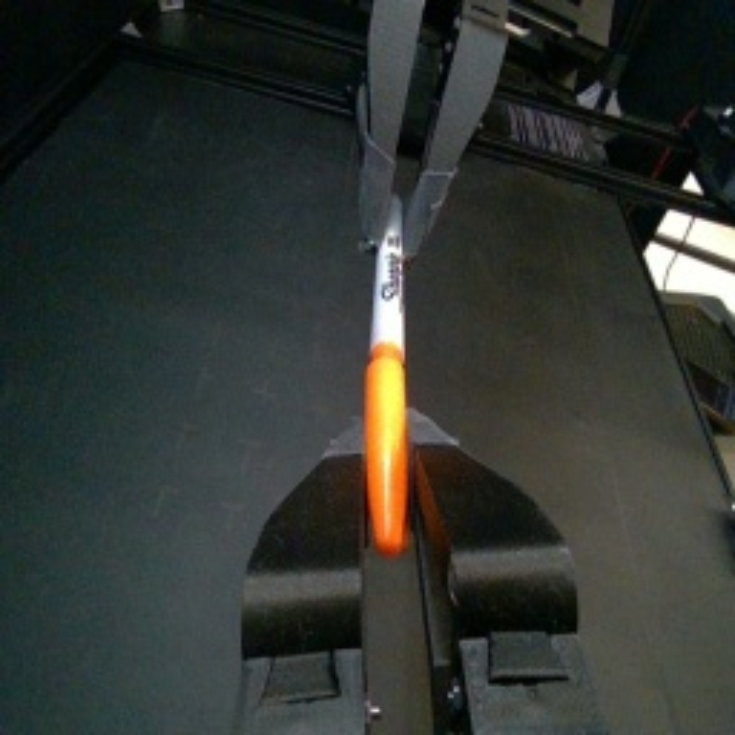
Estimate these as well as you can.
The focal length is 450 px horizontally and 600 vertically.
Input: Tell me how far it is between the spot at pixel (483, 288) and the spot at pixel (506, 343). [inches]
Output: 2.5
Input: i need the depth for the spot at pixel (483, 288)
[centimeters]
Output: 51.0
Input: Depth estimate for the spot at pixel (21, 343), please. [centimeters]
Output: 37.4
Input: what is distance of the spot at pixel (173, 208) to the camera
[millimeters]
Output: 491
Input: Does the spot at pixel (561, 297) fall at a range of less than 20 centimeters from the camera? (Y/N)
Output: N.
